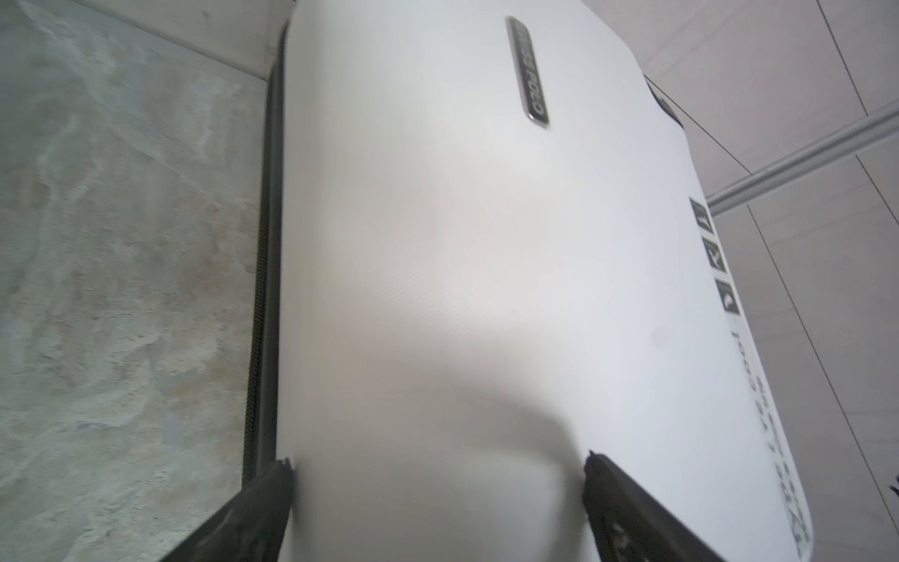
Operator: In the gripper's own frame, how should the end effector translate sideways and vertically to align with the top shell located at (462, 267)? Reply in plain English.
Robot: It's 1.0 centimetres right and 5.1 centimetres up in the gripper's frame.
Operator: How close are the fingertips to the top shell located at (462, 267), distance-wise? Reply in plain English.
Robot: My estimate: 6.1 centimetres.
